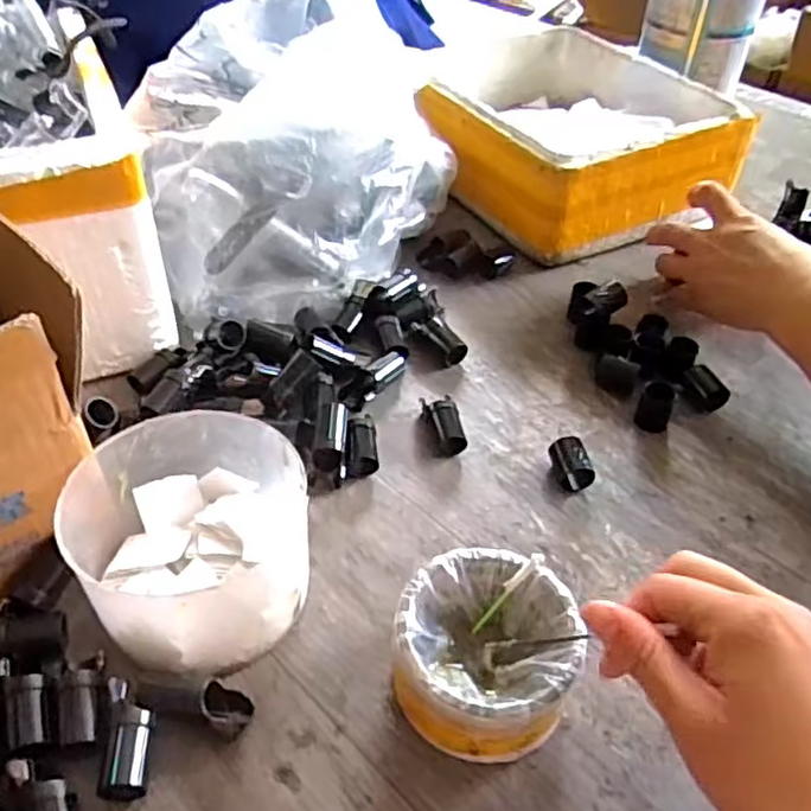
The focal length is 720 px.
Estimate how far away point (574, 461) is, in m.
0.45
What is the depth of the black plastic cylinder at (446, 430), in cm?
48.2
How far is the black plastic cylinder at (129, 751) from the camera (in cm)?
32.2
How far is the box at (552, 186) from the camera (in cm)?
70.9
